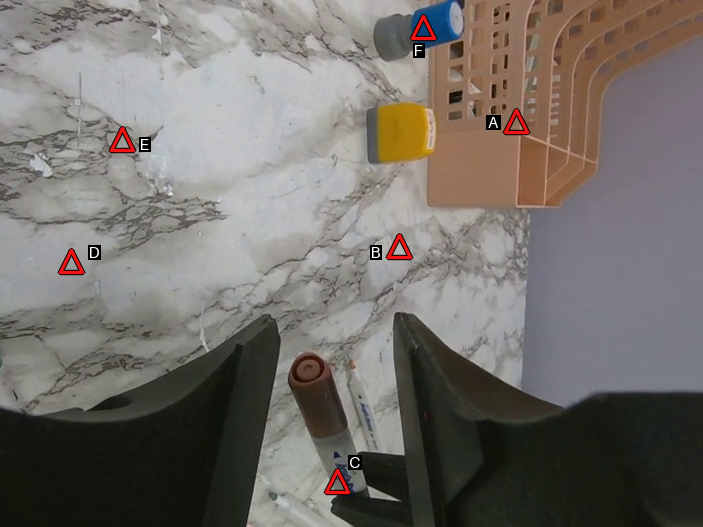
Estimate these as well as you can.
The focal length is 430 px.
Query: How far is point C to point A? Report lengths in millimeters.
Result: 319 mm
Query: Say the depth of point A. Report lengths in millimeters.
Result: 360 mm
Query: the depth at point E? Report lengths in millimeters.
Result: 203 mm
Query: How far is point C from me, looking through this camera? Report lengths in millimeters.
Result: 160 mm
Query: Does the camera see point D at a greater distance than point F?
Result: nope
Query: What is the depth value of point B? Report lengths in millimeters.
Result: 393 mm
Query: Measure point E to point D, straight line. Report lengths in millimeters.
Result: 62 mm
